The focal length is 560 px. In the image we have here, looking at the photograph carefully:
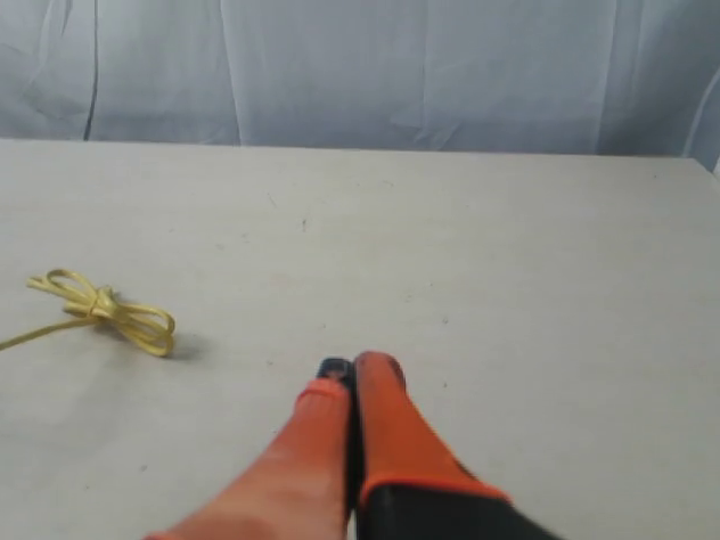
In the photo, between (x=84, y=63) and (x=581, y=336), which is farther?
(x=84, y=63)

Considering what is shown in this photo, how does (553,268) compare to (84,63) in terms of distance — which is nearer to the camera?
(553,268)

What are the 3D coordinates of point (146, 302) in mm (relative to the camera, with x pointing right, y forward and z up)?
(-164, 433, -25)

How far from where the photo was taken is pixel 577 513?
0.30 metres

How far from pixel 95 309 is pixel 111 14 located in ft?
1.54

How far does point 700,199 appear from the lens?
587 millimetres

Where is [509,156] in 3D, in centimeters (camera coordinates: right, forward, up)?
(18.0, 67.2, 13.6)

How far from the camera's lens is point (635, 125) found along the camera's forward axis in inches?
28.26

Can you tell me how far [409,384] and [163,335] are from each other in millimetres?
166

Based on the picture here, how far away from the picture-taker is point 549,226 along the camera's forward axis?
53.8 cm

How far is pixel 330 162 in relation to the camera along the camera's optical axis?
65.1cm

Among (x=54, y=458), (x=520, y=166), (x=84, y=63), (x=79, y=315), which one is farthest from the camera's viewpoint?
(x=84, y=63)

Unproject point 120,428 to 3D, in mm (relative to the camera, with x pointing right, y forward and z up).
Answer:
(-141, 337, -93)

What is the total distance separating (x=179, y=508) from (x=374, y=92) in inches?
21.96

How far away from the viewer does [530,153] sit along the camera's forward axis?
74.7cm

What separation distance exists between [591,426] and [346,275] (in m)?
0.21

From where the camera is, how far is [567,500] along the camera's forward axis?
30.3 cm

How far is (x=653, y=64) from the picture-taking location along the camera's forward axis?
0.67m

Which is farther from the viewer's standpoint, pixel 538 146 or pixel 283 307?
pixel 538 146

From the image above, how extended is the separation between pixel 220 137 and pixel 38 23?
0.840 feet

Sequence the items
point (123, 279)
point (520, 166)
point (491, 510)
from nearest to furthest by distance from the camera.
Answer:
1. point (491, 510)
2. point (123, 279)
3. point (520, 166)

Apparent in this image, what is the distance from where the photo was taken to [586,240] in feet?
1.69

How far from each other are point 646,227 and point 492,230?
14.8 centimetres
